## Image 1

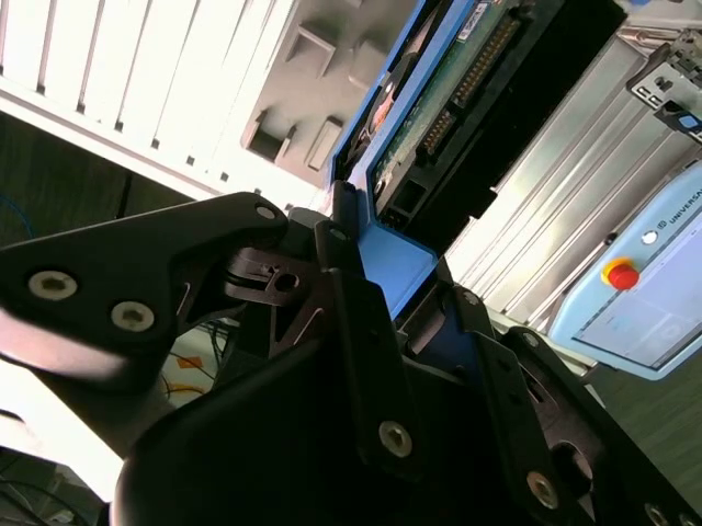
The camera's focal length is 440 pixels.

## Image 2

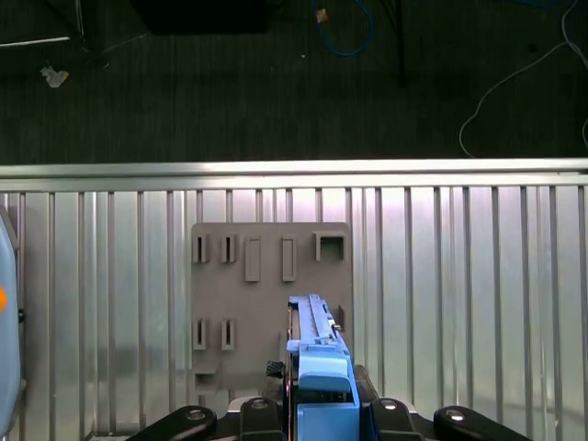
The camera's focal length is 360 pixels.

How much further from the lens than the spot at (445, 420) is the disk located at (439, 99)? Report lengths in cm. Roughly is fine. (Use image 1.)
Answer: Approximately 5 centimeters.
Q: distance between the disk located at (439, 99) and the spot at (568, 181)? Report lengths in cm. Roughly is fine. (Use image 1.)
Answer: Approximately 43 centimeters.
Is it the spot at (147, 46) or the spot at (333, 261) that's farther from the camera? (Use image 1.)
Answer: The spot at (147, 46).
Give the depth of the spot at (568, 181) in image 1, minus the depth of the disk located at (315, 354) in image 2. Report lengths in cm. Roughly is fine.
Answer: 36 centimeters.
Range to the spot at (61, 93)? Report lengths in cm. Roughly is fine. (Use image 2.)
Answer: Approximately 131 centimeters.
